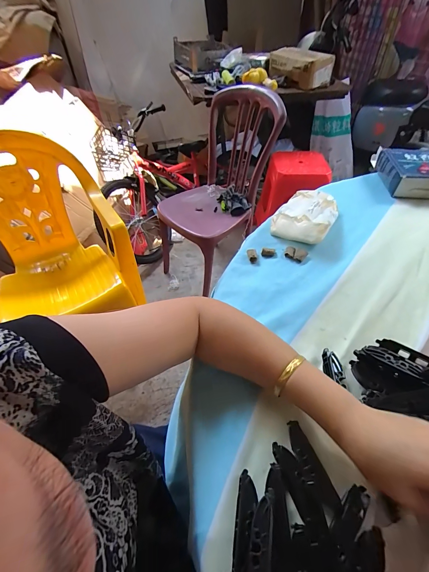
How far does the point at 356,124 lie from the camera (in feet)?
6.962

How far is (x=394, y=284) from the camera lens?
1.489ft

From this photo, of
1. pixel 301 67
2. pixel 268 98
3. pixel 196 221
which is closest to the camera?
pixel 268 98

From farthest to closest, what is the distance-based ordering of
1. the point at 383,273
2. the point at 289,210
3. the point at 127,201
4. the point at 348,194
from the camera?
the point at 127,201 > the point at 348,194 > the point at 289,210 > the point at 383,273

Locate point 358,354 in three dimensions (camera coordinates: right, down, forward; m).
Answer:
(0.178, 0.085, 0.343)

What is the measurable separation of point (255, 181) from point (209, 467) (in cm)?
122.8

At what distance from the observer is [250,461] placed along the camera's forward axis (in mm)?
294

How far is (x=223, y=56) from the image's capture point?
5.504 feet

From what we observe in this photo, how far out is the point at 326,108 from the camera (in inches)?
73.90

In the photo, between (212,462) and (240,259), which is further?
(240,259)

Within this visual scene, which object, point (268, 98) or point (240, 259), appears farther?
point (268, 98)

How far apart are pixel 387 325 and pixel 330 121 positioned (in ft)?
6.726

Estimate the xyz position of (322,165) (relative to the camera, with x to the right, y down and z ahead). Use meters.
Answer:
(0.599, -0.668, 1.534)

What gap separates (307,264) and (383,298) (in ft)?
0.420

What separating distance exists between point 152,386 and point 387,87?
95.86 inches

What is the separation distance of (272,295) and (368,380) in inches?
6.84

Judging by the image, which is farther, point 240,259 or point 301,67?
point 301,67

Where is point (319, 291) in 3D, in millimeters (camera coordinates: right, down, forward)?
(165, 9, 438)

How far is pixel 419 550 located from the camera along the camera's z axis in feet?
0.780

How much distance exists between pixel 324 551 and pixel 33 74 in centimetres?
238.2

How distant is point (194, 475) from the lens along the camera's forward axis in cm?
29.3

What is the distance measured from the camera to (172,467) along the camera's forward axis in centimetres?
38.6

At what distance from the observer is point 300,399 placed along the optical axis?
0.282m
